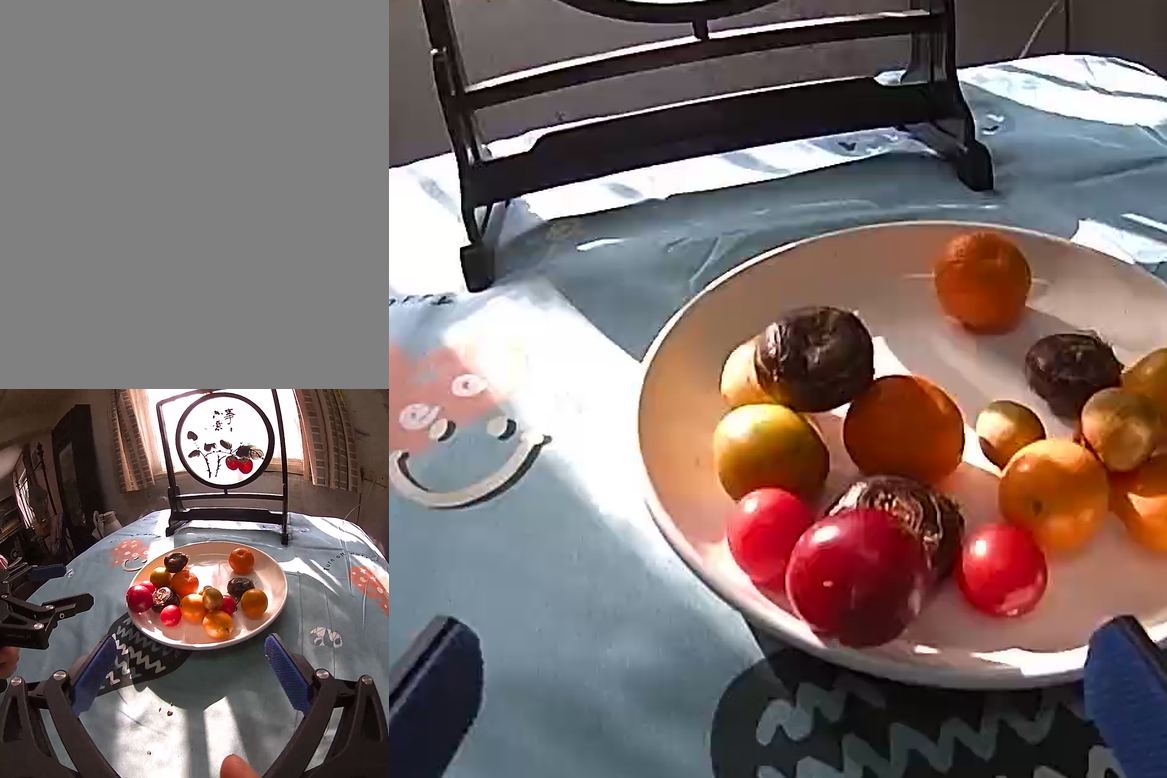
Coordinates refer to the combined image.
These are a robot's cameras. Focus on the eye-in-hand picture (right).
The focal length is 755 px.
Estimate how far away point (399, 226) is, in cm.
52.7
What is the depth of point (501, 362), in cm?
36.7
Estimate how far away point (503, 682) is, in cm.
23.0
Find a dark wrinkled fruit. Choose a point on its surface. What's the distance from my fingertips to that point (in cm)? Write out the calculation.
Where the fingertips would meet: pixel (779, 603), depth ≈ 13.1 cm
Dark wrinkled fruit: pixel (814, 356), depth ≈ 26.3 cm
Forward = object depth − fingertip depth = 26.3 − 13.1 = 13.2 cm
Right of the fingertips ≈ 1.2 cm
Down from the fingertips ≈ -5.3 cm
Distance = √(forward² + right² + down²) = √(13.2² + 1.2² + (-5.3)²) = 14.3 cm
